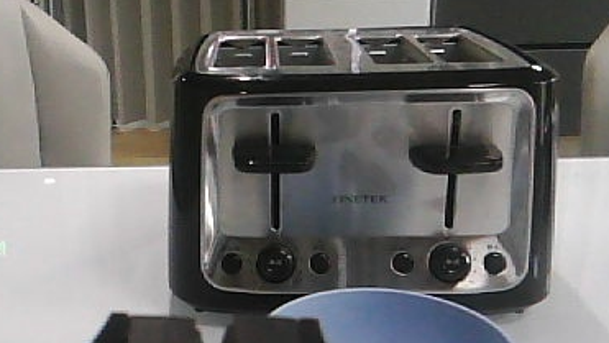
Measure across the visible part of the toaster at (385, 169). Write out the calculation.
True span ≈ 24.8 cm
Edges: (171, 168), (554, 170)
Span in pixels = √((554 - 171)² + (170 - 168)²) = 383 px
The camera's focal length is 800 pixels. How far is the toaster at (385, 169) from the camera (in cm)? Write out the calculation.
Depth = focal length · true span / span in pixels = 800 · 24.8 / 383 = 51.8 cm
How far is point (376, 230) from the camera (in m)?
0.543
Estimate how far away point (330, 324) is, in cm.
47.9
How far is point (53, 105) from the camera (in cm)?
162.9
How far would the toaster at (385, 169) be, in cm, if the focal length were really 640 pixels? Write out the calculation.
Depth = focal length · true span / span in pixels = 640 · 24.8 / 383 = 41.4 cm
